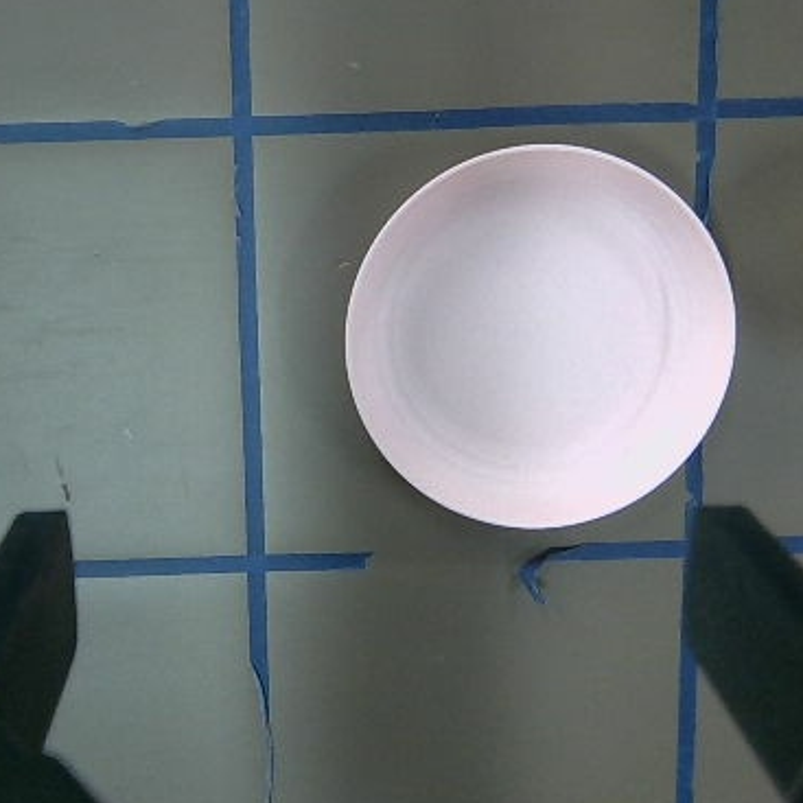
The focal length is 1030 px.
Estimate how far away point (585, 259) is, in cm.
52.6
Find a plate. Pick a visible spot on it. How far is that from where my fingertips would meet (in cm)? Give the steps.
Where the fingertips would meet: pixel (378, 533), depth: about 15.9 cm
Plate: pixel (539, 338), depth: about 53.3 cm
Forward = object depth - fingertip depth = 53.3 - 15.9 = 37.4 cm
Right of the fingertips: about 11.1 cm
Down from the fingertips: about -1.1 cm
Distance = sqrt(forward^2 + right^2 + down^2) = sqrt(37.4^2 + 11.1^2 + (-1.1)^2) = 39.0 cm
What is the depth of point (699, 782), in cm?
57.8
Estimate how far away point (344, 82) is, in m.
0.517
